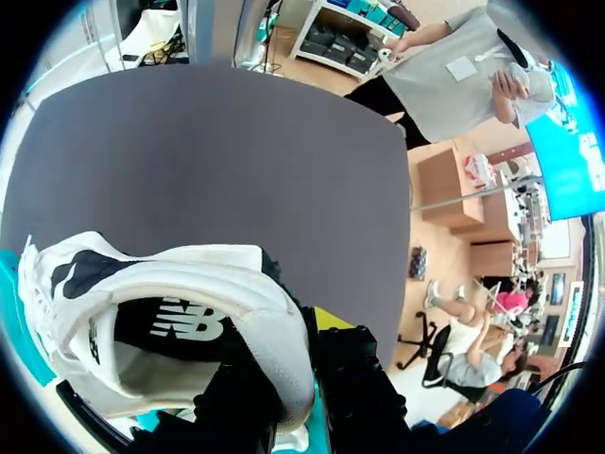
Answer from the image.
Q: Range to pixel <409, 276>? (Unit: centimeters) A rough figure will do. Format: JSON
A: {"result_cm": 144}
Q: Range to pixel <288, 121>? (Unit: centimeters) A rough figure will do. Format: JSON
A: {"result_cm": 41}
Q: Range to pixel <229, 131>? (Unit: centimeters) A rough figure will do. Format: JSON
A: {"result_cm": 37}
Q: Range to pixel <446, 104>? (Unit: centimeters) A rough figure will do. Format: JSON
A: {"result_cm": 46}
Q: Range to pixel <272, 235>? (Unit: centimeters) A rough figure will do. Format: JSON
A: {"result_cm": 38}
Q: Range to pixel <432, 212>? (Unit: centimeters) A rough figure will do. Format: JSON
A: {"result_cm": 150}
